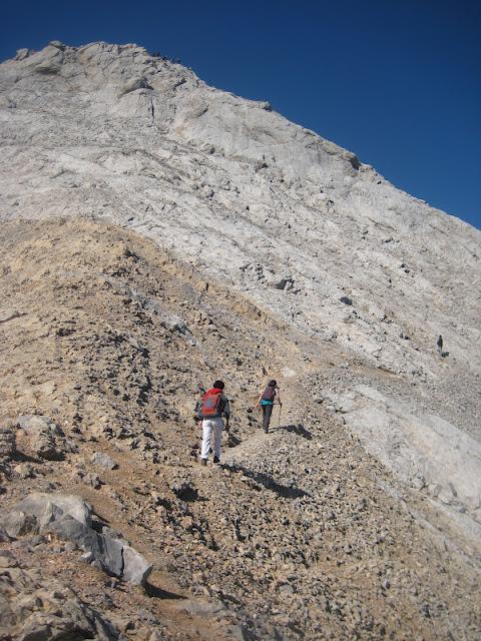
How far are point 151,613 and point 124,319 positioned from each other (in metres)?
10.3

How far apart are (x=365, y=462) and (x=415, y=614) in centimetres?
464

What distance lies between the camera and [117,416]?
996 centimetres

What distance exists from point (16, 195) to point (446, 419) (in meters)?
24.7

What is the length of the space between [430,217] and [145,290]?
29996 millimetres

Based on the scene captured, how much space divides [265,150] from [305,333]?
2175cm

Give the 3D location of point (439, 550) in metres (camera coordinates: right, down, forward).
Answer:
(4.55, 5.26, 11.36)

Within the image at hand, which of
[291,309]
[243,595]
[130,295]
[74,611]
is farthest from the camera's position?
[291,309]

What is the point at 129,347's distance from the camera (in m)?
13.1

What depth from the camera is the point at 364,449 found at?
14055mm

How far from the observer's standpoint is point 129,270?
1795cm

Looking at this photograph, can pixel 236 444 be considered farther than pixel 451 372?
No

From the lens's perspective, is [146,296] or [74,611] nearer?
[74,611]

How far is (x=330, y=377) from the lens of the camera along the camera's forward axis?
1722 centimetres

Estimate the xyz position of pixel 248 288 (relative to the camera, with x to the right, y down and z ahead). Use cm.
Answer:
(34, -142, 2228)

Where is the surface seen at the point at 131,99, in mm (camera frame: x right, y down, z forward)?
(-8853, -17992, 40406)

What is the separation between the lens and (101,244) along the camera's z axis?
19031mm

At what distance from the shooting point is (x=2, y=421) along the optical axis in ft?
26.7

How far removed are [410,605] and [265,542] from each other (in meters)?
3.27

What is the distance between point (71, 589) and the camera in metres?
4.50

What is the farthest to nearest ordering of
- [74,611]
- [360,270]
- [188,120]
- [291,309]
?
[188,120] → [360,270] → [291,309] → [74,611]

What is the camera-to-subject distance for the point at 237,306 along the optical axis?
20.4 m

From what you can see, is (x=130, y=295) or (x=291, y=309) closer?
(x=130, y=295)
